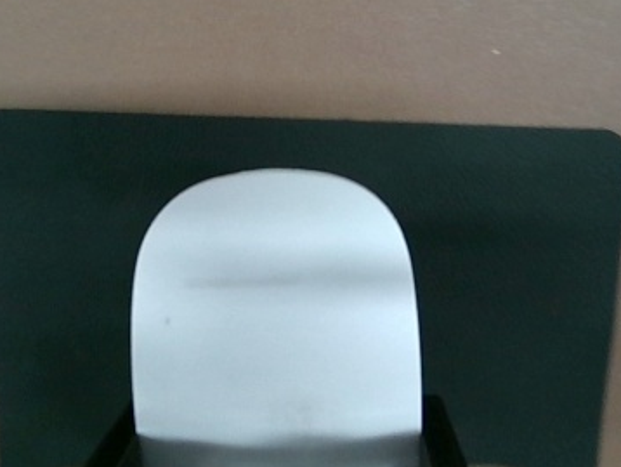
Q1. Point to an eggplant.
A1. not in the image

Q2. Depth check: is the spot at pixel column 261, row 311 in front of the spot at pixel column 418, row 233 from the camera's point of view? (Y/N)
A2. Y

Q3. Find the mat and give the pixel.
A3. column 533, row 269

